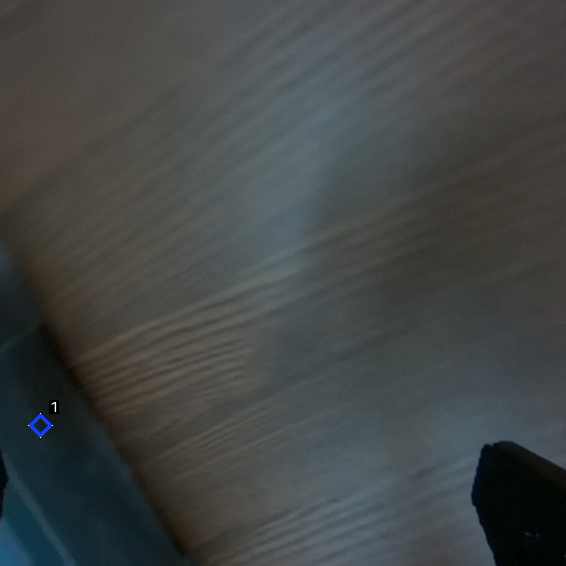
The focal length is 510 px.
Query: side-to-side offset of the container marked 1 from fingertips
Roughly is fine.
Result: 127 mm left
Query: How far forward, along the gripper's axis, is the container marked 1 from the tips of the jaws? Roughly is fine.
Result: 181 mm
